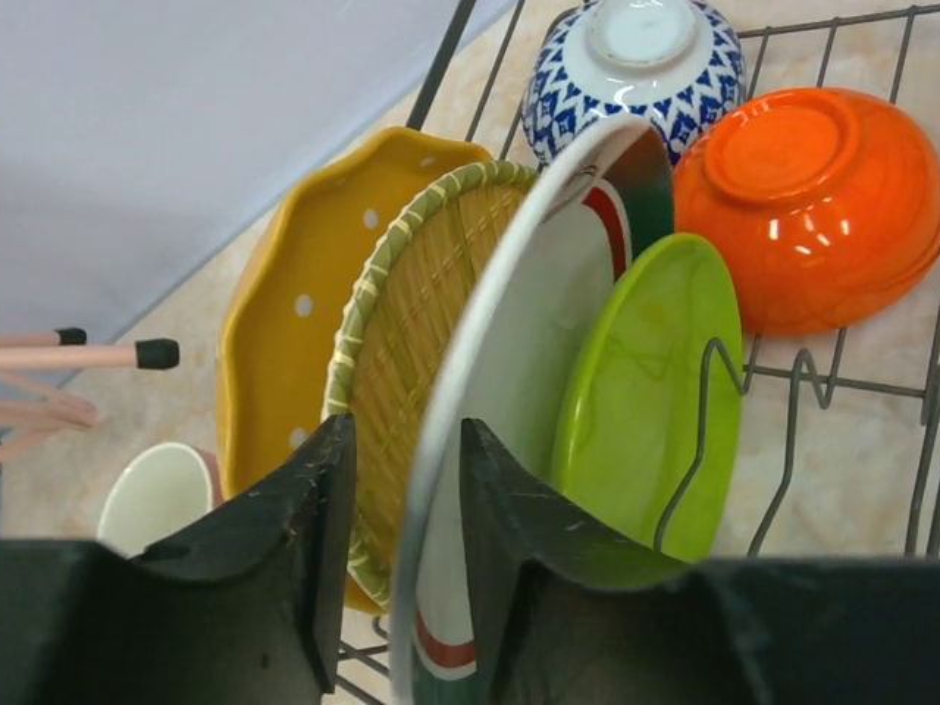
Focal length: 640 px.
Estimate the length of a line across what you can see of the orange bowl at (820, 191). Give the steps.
Physical span ≈ 9.9 cm
Opposite edges: (748, 102), (885, 307)
Span in pixels = √((885 - 748)² + (307 - 102)²) = 247 px
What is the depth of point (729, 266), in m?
0.26
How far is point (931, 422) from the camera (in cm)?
24.9
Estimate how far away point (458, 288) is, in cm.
23.4
